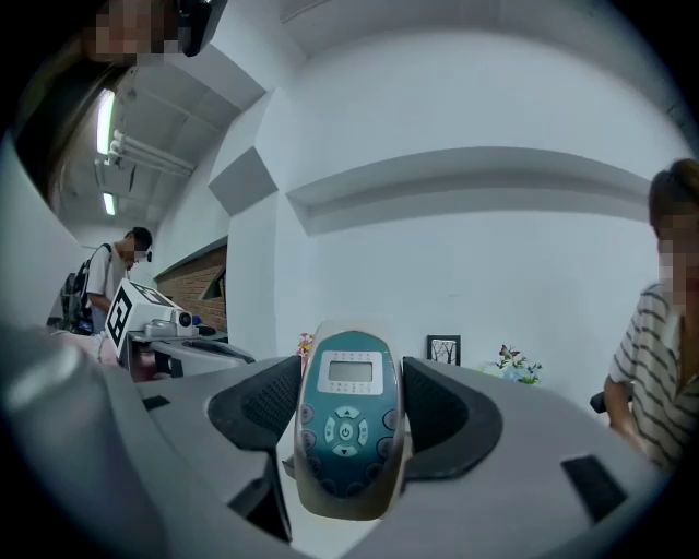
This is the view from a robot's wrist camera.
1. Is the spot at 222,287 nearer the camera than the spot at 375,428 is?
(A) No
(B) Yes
(A) No
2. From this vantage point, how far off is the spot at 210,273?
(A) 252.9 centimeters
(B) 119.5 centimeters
(B) 119.5 centimeters
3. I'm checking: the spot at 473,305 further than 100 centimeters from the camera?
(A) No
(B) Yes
(A) No
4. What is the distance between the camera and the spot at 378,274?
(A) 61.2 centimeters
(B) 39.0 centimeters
(A) 61.2 centimeters
